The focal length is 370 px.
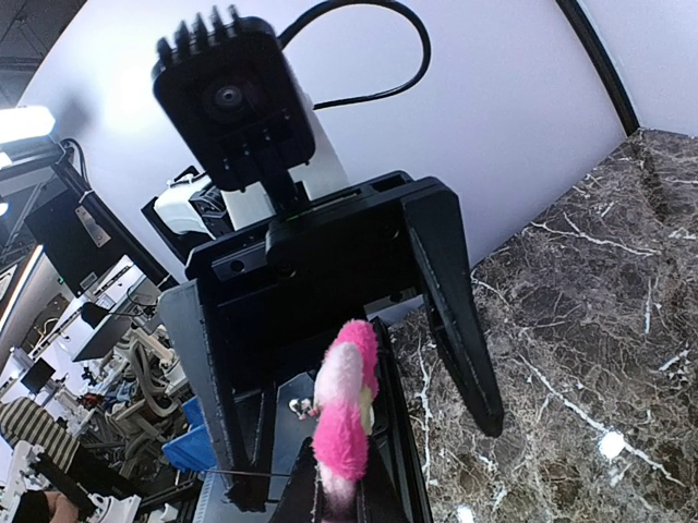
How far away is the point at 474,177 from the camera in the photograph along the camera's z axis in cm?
66.3

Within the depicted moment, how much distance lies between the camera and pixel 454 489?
35.9 cm

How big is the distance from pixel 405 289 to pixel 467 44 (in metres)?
0.617

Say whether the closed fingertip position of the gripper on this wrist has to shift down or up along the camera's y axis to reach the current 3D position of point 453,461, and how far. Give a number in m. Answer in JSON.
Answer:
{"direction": "down", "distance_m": 0.189}

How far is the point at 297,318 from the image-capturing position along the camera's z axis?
0.155 m

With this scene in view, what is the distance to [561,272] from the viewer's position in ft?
1.646

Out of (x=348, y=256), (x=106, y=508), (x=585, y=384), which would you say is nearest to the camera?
(x=348, y=256)

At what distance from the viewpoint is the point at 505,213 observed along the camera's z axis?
0.688m

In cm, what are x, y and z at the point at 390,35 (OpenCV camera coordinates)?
(9.1, -39.7, 56.8)

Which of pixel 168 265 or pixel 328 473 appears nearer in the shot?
pixel 328 473

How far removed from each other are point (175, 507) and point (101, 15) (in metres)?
1.068

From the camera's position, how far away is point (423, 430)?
1.523 ft

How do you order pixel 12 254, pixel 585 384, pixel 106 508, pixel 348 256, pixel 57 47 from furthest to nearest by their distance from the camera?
1. pixel 12 254
2. pixel 106 508
3. pixel 57 47
4. pixel 585 384
5. pixel 348 256

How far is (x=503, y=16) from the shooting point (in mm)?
553

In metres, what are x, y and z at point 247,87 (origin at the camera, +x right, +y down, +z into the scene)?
(-0.026, -0.050, 0.097)

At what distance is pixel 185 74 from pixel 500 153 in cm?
67.8

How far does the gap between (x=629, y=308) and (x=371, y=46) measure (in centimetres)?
57.0

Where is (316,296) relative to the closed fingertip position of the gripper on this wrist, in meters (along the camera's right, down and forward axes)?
(-0.009, -0.038, 0.059)

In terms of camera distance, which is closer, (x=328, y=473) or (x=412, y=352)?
(x=328, y=473)

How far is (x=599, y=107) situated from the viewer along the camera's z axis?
2.004ft

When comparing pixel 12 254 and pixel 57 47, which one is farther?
pixel 12 254

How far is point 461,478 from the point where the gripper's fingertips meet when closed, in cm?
36.4

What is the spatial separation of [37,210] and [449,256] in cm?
90.2

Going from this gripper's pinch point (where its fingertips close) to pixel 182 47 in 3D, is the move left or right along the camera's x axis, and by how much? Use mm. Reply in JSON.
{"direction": "left", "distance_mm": 42}

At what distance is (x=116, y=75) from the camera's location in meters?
0.571

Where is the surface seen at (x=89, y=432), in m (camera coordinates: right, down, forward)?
(-2.169, 1.480, 2.523)

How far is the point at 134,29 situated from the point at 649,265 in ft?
3.034
